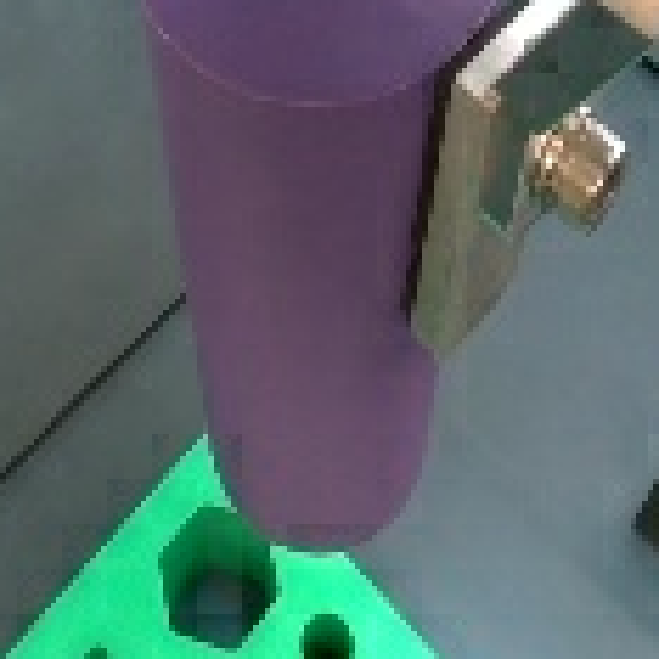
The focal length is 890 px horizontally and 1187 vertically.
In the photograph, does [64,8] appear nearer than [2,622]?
No

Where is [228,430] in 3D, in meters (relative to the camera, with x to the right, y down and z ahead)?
(-0.019, 0.014, 0.163)

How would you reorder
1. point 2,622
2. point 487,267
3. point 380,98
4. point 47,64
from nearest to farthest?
1. point 380,98
2. point 487,267
3. point 2,622
4. point 47,64

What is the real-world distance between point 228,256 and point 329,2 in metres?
0.03

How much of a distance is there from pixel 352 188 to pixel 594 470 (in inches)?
15.48

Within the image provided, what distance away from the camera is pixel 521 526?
18.02 inches

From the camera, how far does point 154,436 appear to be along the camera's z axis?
471mm

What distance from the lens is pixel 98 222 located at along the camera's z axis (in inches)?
18.72

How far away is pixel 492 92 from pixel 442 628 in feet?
1.15

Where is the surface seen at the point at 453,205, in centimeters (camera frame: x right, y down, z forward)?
(1.6, -1.2, 11.9)

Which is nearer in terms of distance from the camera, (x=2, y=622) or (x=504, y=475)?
(x=2, y=622)

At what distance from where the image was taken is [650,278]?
540mm

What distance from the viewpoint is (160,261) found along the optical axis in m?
0.50

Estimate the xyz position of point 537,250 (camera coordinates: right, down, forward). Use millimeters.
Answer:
(126, -36, 545)

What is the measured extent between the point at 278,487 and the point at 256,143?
68mm

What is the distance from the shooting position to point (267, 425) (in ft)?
0.50

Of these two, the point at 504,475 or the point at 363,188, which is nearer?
the point at 363,188

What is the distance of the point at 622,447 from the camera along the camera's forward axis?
484mm

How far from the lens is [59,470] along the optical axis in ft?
1.50

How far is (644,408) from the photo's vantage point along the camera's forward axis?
497mm

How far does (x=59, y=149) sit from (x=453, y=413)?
23.7 cm

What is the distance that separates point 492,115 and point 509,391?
15.81 inches

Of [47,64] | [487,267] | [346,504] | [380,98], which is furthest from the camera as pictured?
[47,64]
